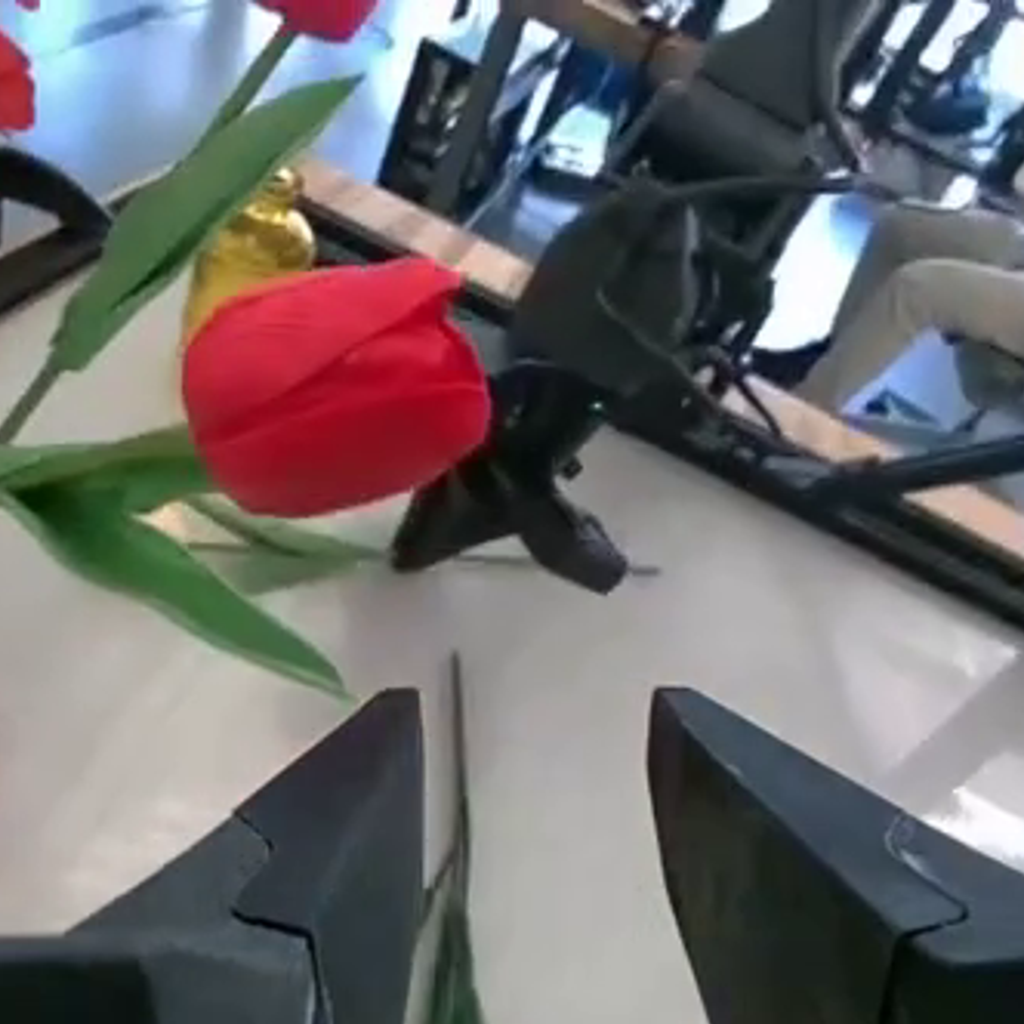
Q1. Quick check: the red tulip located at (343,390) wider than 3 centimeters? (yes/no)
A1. yes

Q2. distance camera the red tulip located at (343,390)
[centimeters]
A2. 13.6 centimeters

